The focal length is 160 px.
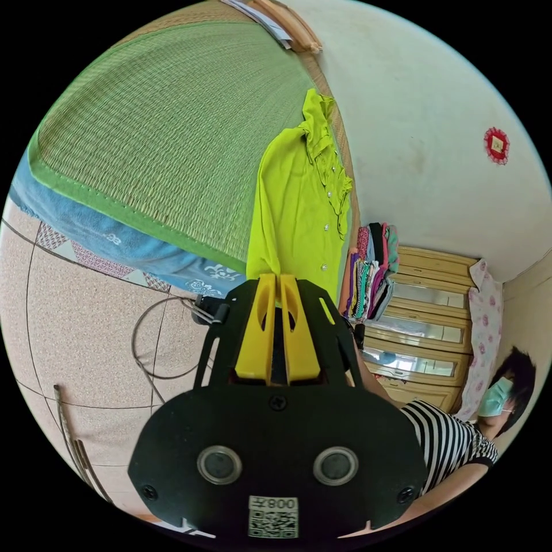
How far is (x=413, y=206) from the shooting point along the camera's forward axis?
111.2 centimetres

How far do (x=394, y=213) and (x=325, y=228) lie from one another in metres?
1.36

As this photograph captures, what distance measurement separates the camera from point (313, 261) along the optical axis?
1.681 feet

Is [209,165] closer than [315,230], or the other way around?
[209,165]

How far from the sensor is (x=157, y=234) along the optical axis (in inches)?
5.35

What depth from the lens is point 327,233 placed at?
619 millimetres

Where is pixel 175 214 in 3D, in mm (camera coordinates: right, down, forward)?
(-113, -73, 149)

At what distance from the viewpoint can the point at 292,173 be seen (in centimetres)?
34.7

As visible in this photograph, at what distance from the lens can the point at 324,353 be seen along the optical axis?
69 millimetres

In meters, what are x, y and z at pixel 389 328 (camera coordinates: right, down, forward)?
(1.399, 0.580, 1.685)

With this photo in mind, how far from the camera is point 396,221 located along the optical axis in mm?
1425

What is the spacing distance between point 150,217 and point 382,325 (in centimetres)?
225.4

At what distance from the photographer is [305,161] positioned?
1.297 ft

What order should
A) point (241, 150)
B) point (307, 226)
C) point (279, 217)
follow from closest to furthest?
point (241, 150) → point (279, 217) → point (307, 226)

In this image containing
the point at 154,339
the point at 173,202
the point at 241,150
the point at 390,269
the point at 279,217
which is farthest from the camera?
the point at 390,269

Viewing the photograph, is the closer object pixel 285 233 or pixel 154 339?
pixel 285 233

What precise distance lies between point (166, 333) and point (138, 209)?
0.88 metres

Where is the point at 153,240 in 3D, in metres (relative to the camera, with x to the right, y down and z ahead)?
(-0.150, -0.050, 0.159)

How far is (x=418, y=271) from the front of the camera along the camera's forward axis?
1.58 metres

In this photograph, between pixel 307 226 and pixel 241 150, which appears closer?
pixel 241 150

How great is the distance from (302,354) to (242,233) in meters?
0.21

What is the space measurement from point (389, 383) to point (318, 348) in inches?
92.59

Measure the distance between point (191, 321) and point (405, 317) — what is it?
7.334 ft
